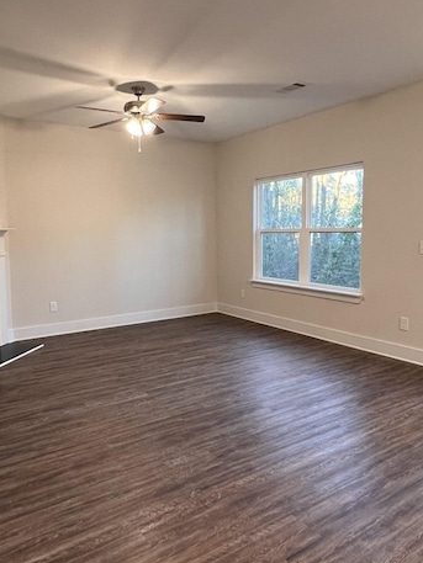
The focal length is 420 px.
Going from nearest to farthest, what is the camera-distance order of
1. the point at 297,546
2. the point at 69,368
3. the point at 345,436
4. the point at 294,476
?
the point at 297,546
the point at 294,476
the point at 345,436
the point at 69,368

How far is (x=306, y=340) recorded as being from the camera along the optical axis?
5.18 metres

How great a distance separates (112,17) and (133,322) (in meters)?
4.21

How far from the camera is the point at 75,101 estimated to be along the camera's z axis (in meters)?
4.21

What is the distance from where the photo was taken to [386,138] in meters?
4.34

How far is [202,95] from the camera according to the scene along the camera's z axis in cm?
416

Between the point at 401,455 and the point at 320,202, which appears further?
the point at 320,202

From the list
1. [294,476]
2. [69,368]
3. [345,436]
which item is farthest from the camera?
[69,368]

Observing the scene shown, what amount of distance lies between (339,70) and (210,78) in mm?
1132

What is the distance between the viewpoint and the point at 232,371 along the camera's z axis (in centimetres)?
409

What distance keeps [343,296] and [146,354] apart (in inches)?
92.3

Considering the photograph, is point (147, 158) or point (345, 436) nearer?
point (345, 436)

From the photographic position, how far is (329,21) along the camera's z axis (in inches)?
109

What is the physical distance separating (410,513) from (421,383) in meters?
1.88

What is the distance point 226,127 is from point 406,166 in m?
2.37

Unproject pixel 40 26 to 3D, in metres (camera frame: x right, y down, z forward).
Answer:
(-1.14, -1.70, 2.63)

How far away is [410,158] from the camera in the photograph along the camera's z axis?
4169 millimetres

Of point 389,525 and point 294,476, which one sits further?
point 294,476

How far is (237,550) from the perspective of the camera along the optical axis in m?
1.85

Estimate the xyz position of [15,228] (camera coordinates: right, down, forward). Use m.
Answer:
(-2.42, -0.66, 4.97)

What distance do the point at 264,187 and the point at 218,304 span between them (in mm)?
2067

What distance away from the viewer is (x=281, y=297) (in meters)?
5.76

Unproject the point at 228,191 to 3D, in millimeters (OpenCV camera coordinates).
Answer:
(244, -1415, 6451)
